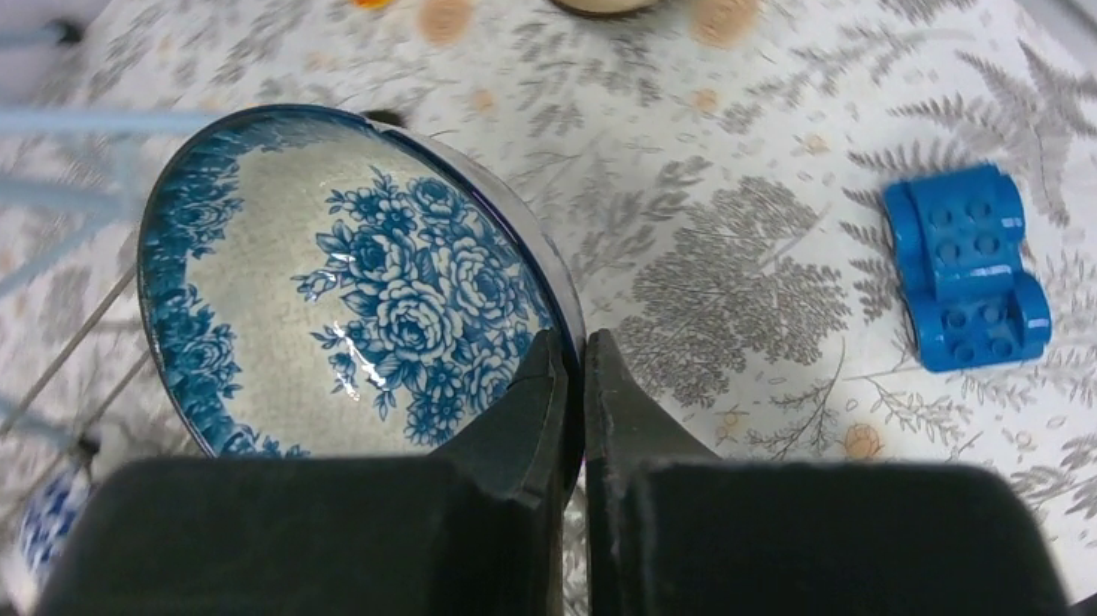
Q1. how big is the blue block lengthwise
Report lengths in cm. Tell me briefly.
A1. It measures roughly 9.1 cm.

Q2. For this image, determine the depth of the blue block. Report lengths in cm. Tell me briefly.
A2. It's 30.2 cm away.

